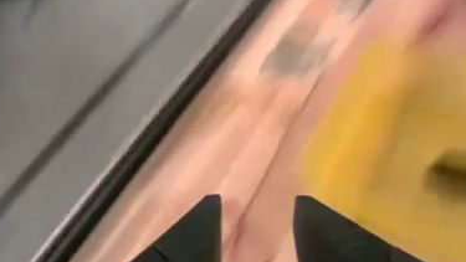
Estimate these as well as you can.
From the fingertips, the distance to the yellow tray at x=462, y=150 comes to 29.6 cm.
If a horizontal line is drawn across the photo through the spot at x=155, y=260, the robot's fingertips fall above it.
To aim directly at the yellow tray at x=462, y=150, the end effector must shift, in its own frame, down.
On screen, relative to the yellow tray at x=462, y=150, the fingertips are lower.
